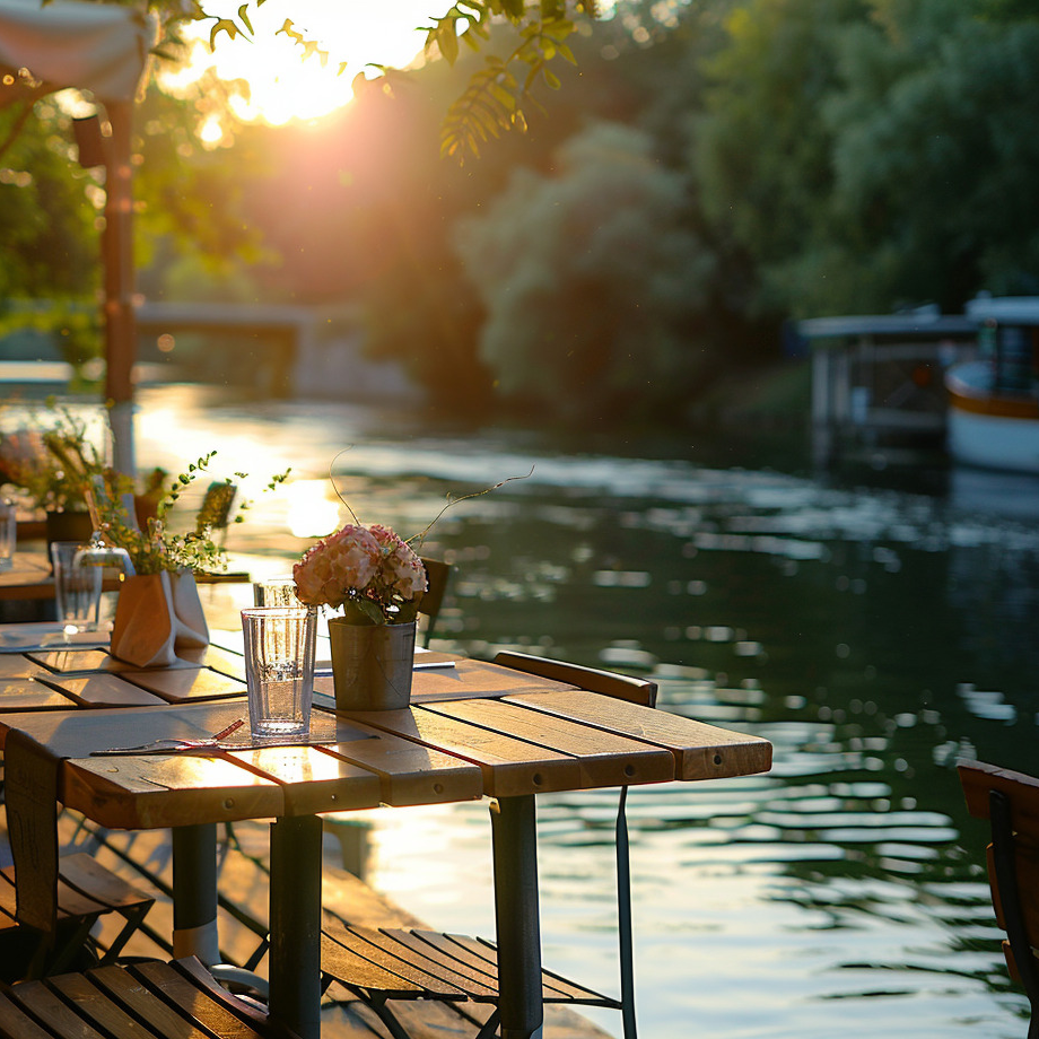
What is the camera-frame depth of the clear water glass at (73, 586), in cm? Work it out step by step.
Edge pixels: (74, 541), (84, 631)
Physical size across the line of sight: about 18.1 cm
Apparent size = sqrt((84 - 74)^2 + (631 - 541)^2) = 91 px
Focal length: about 1660 px
Distance = focal length * physical size / apparent size = 1660 * 18.1 / 91 = 330.2 cm
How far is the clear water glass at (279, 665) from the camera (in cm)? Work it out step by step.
Edge pixels: (278, 608), (278, 738)
Physical size across the line of sight: about 18.3 cm
Apparent size = 738 - 608 = 130 px
Distance = focal length * physical size / apparent size = 1660 * 18.3 / 130 = 233.7 cm
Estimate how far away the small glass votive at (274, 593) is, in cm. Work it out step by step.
Edge pixels: (254, 603), (301, 603)
Physical size across the line of sight: about 7.4 cm
Apparent size = 301 - 254 = 47 px
Distance = focal length * physical size / apparent size = 1660 * 7.4 / 47 = 261.4 cm
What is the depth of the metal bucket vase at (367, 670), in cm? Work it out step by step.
Edge pixels: (372, 624), (372, 710)
Physical size across the line of sight: about 13.1 cm
Apparent size = 710 - 624 = 86 px
Distance = focal length * physical size / apparent size = 1660 * 13.1 / 86 = 252.9 cm
